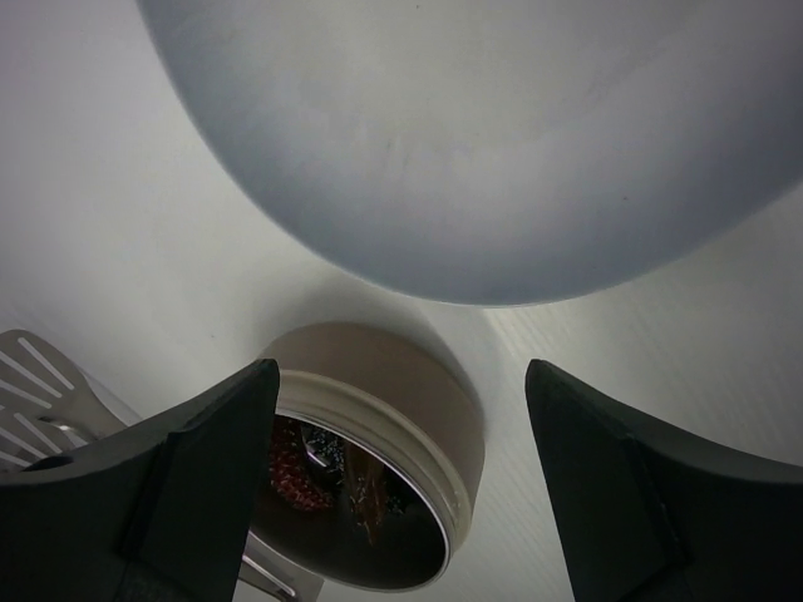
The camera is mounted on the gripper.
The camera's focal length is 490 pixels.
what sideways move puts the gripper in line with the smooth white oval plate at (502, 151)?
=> right 2.9 centimetres
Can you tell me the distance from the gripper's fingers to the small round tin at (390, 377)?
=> about 3.4 centimetres
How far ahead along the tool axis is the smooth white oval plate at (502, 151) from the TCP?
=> about 4.2 centimetres
